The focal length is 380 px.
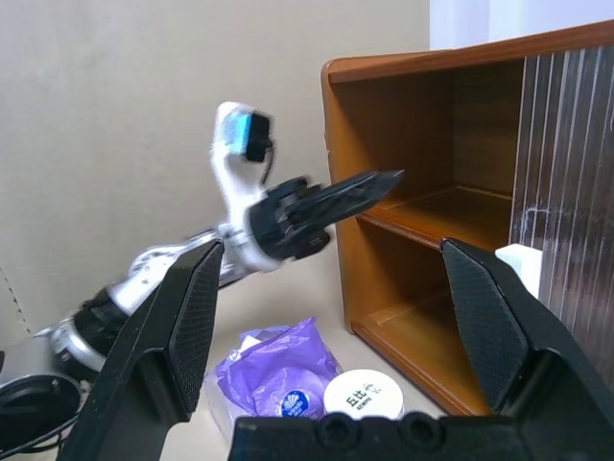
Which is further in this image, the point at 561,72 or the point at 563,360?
the point at 561,72

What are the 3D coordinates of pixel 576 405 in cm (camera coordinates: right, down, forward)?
(4.7, 3.0, 6.3)

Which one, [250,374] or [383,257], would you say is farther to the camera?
[383,257]

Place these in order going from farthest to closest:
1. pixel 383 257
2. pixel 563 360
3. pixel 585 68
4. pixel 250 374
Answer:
pixel 383 257, pixel 250 374, pixel 585 68, pixel 563 360

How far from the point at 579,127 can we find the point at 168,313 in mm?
216

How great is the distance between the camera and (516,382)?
0.236 feet

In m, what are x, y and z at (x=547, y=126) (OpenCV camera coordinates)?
(0.133, -0.056, 0.201)

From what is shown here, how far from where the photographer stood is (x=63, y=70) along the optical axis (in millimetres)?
704

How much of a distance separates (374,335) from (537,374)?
359 mm

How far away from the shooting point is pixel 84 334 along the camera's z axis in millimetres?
313

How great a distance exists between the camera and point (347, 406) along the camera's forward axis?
0.25 m

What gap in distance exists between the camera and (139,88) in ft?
2.49

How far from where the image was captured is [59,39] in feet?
2.26

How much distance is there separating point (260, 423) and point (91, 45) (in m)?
0.85

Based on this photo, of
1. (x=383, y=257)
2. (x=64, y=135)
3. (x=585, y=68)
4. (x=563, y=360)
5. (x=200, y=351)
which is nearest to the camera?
(x=563, y=360)

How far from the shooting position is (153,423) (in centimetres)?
7.1

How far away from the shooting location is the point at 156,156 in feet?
2.64

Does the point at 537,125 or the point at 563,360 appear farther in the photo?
the point at 537,125

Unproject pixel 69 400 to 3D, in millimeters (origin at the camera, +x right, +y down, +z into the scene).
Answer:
(-189, 139, 302)

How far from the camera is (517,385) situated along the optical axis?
0.07 m

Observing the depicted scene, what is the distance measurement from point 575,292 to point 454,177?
0.23 meters

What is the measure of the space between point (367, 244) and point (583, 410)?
0.35 meters

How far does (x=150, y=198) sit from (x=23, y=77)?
310mm
